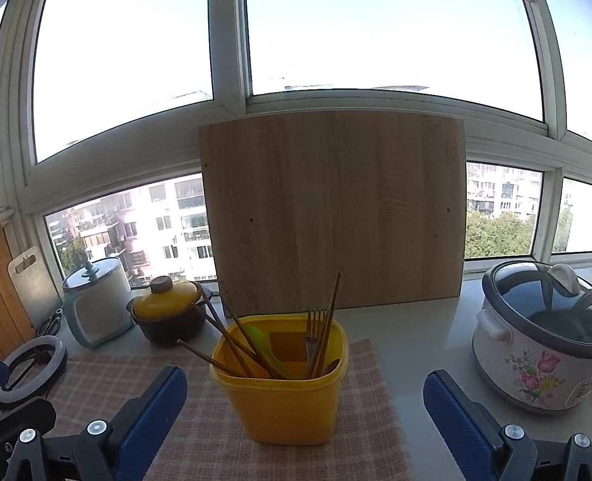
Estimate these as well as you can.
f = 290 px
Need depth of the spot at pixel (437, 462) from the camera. 24.1 centimetres
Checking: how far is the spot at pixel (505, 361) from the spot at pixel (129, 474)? 42.4 centimetres
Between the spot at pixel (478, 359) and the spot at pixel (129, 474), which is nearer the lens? the spot at pixel (129, 474)
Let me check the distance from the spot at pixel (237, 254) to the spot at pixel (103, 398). 39.3 centimetres
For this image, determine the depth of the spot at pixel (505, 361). 29.0 centimetres
